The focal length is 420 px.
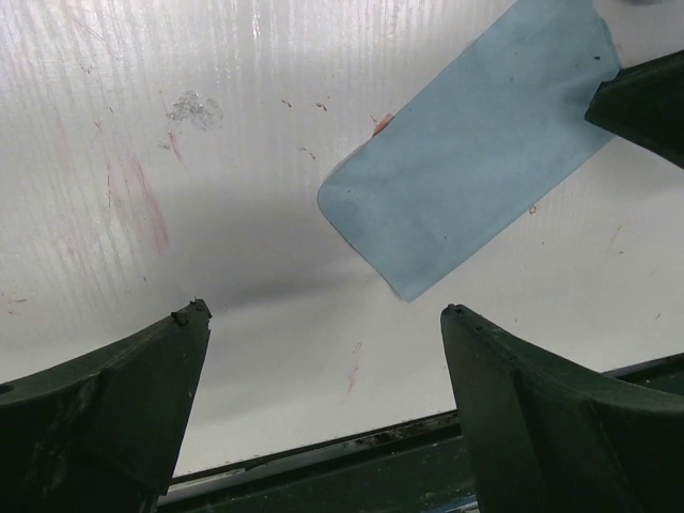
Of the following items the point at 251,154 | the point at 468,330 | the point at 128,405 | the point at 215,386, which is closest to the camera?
the point at 128,405

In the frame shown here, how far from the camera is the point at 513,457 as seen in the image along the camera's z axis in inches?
3.57

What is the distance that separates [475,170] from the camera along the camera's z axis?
185 mm

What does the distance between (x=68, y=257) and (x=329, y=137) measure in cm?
10.7

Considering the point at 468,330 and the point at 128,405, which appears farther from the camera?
the point at 468,330

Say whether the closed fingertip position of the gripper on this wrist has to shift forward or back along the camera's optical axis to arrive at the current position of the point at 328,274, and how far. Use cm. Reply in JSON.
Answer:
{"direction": "forward", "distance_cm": 3.6}

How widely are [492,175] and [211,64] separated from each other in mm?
125

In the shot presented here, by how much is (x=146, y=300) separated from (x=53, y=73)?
8.4 cm

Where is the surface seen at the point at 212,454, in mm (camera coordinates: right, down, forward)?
(-66, 96, 206)

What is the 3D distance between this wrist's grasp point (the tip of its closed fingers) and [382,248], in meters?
0.051

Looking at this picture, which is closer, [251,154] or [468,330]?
[468,330]

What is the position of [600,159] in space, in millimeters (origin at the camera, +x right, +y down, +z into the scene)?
(124, -50, 202)

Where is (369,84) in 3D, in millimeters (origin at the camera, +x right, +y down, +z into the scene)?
(9, -67, 158)

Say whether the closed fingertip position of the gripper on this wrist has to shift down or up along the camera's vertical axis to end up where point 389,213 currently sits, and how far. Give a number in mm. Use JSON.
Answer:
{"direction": "up", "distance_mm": 40}

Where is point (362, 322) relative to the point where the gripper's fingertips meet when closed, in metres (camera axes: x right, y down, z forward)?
(0.015, 0.010, 0.051)

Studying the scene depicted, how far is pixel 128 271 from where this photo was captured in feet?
0.527

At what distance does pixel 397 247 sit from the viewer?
7.44 inches

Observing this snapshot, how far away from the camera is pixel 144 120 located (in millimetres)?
142

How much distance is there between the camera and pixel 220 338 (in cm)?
18.2

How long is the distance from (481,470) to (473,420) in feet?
0.042

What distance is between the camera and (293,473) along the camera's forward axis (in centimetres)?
22.5

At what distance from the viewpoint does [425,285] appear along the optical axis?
0.202 metres

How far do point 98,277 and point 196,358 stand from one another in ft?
0.183

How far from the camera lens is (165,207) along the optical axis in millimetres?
155

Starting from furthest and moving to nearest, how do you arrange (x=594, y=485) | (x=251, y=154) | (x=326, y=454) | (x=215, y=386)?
1. (x=326, y=454)
2. (x=215, y=386)
3. (x=251, y=154)
4. (x=594, y=485)

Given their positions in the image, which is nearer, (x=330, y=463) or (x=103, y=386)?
(x=103, y=386)
